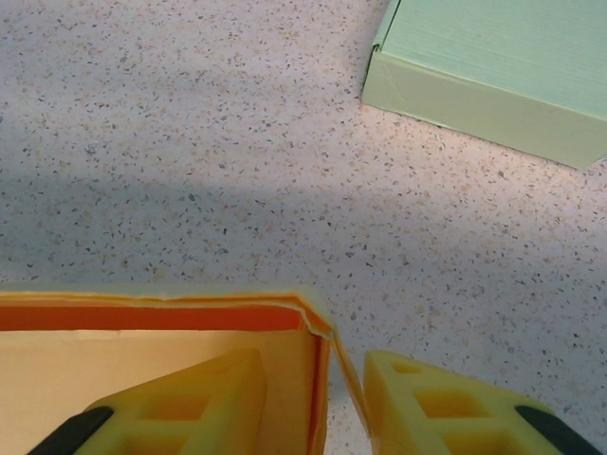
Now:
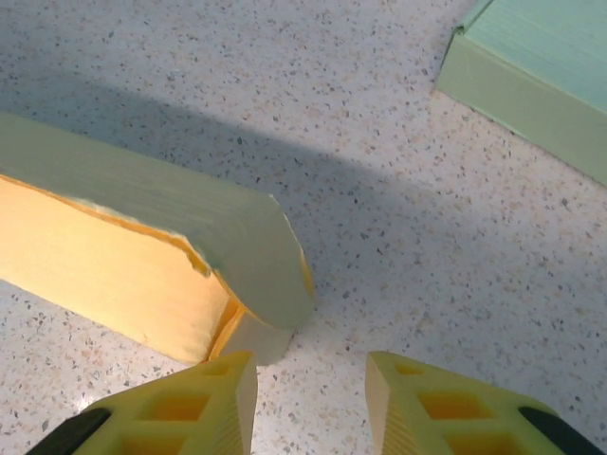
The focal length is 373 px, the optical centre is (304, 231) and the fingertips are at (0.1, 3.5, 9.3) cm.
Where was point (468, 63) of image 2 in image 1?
[389, 75]
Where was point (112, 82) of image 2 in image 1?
[18, 172]
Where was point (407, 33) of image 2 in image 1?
[319, 61]
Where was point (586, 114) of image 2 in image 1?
[501, 96]
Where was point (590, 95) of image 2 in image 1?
[499, 81]
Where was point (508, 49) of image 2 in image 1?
[422, 56]
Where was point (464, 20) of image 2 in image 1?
[378, 39]
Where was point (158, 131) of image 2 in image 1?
[95, 210]
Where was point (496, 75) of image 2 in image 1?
[417, 80]
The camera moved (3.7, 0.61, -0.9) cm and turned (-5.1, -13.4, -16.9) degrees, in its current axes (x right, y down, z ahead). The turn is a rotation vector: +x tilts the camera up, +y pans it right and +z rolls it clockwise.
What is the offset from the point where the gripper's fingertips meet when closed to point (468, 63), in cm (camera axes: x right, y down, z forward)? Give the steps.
In image 1: (389, 75)
Lens distortion: small
With the camera's turn undone = (389, 75) rotated by (5.1, 13.4, 16.9) degrees = (548, 66)
Shift in x = 548 - 468 = 80 px
Pixels from centre = 548 - 304 = 244 px
Depth = (focal length * move right - pixels from centre * move ahead) / shift = (373 * 3.7 - 244 * (-0.9)) / 80 = (1380.1 - (-219.6)) / 80 = 1599.7 / 80 = 20.0 cm
Right of the camera: about 8.9 cm
Down from the camera: about -9.2 cm
Offset = (right, down, depth) - fingertips = (8.9, -9.2, 20.0) - (0.1, 3.5, 9.3) = (8.8, -12.7, 10.7) cm
Between the fingers? no
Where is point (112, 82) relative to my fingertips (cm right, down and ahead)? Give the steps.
In image 1: (18, 172)
Lens distortion: small
With the camera's turn undone = (18, 172) rotated by (5.1, 13.4, 16.9) degrees = (161, 86)
Shift in x = 161 - 112 = 49 px
Pixels from centre = 161 - 304 = -143 px
Depth = (focal length * move right - pixels from centre * move ahead) / shift = (373 * 3.7 - (-143) * (-0.9)) / 49 = (1380.1 - 128.7) / 49 = 1251.4 / 49 = 25.5 cm
Right of the camera: about -13.3 cm
Down from the camera: about -10.3 cm
Offset = (right, down, depth) - fingertips = (-13.3, -10.3, 25.5) - (0.1, 3.5, 9.3) = (-13.4, -13.8, 16.2) cm
Between the fingers? no
